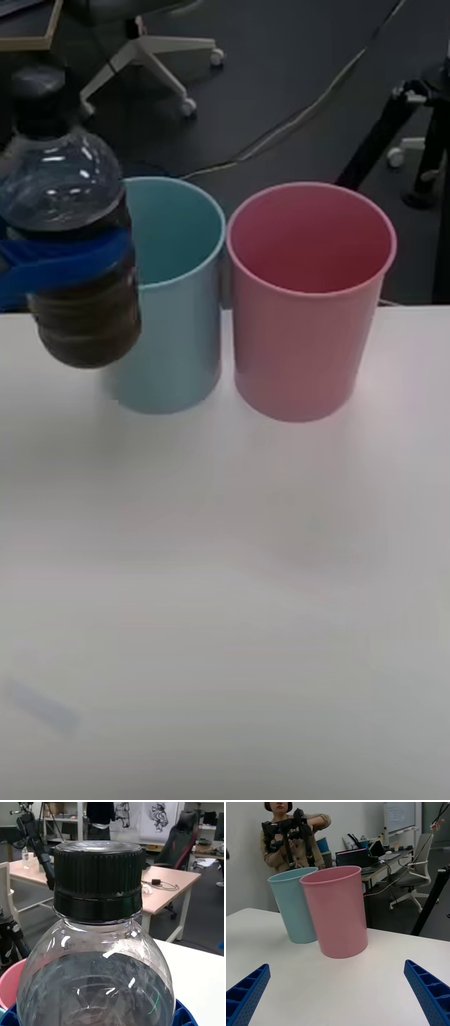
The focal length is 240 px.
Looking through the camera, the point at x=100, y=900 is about 106 millimetres away.
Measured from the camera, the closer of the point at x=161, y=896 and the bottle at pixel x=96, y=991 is the bottle at pixel x=96, y=991.
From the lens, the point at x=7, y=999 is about 398 millimetres away.
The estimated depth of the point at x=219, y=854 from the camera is 3398 millimetres.
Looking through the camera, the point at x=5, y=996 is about 393 millimetres away.
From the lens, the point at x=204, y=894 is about 3969 millimetres away.
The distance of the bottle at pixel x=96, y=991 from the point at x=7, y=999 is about 356 millimetres.
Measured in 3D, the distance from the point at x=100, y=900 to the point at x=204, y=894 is 4165 millimetres.
